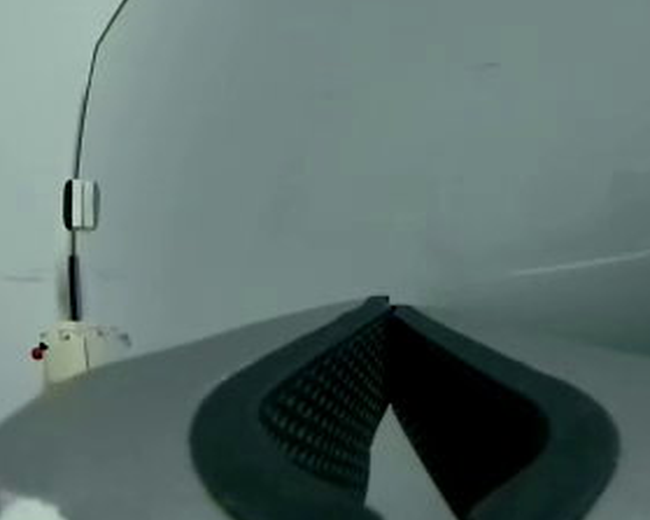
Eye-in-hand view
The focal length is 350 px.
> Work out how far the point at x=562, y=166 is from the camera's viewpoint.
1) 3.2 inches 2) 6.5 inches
1) 3.2 inches
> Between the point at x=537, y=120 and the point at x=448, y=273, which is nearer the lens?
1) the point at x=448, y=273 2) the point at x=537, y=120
2) the point at x=537, y=120
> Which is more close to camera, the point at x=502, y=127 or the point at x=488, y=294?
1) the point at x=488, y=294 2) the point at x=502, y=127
2) the point at x=502, y=127
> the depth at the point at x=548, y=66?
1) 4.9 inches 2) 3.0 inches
2) 3.0 inches
